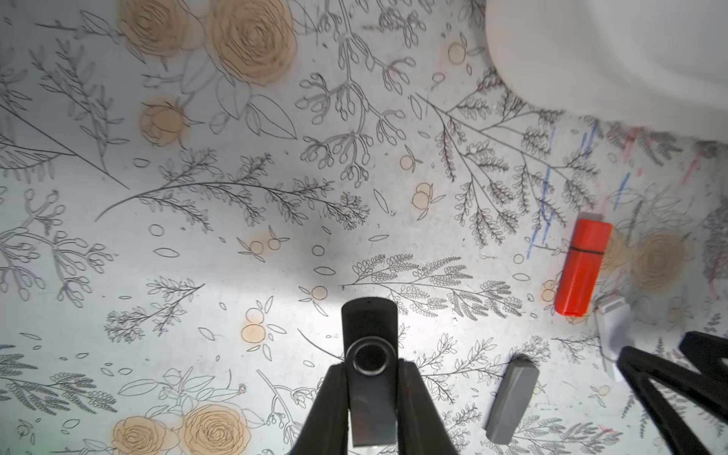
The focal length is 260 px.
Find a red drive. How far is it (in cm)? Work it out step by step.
Pixel: (590, 240)
Edges: (568, 315), (595, 221)
Span in the image = √((595 − 568)² + (315 − 221)²) = 98 px
Physical span ≈ 5.5 cm
Depth = focal length × physical span ÷ span in the image = 260 × 5.5 ÷ 98 = 14.6 cm
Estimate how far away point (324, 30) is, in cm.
11.6
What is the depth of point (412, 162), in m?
0.13
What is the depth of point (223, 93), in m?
0.12
